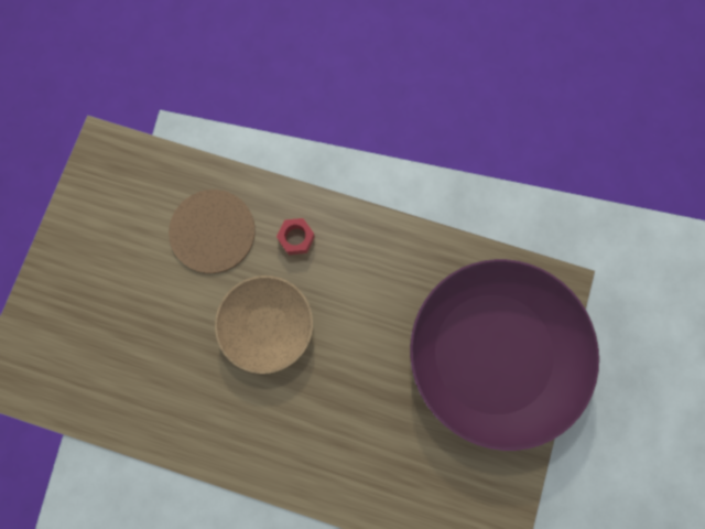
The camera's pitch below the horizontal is 79°.
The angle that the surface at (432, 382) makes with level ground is 38°.
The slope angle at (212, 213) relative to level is 0°.
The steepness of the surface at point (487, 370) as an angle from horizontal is 0°.
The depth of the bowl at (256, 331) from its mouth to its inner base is 0.024 m.
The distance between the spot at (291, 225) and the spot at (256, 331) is 0.108 m.
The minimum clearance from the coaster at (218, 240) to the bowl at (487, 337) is 0.178 m.
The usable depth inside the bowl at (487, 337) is 0.038 m.
